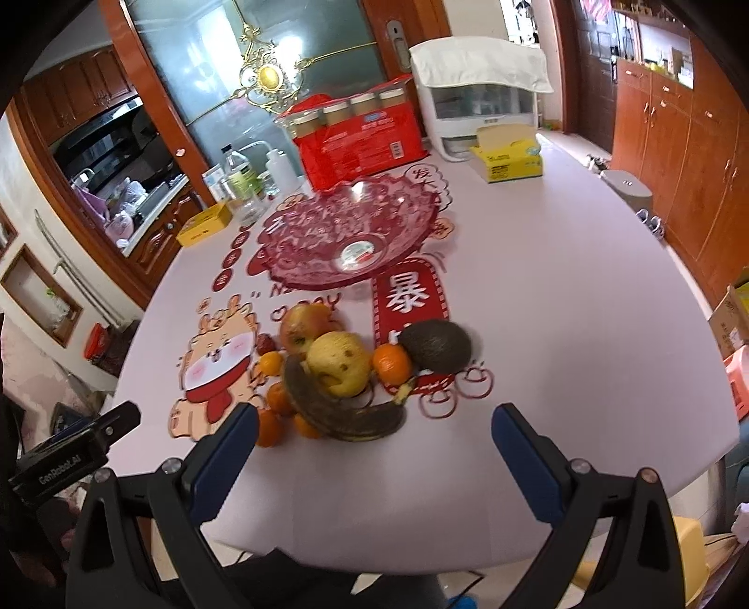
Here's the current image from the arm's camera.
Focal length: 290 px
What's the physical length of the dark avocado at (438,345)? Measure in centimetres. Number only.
7.8
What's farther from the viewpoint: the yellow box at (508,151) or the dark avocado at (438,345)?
yellow box
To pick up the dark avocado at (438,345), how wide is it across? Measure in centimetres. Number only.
5.1
